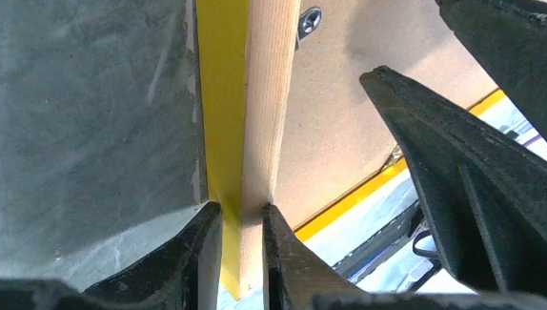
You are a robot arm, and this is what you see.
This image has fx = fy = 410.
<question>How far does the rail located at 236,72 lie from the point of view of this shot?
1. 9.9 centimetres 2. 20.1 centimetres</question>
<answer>1</answer>
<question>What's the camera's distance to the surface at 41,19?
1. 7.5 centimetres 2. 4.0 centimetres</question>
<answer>1</answer>
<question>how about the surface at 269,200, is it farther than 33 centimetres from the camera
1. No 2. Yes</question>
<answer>1</answer>
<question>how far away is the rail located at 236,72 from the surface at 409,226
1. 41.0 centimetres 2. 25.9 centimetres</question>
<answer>1</answer>
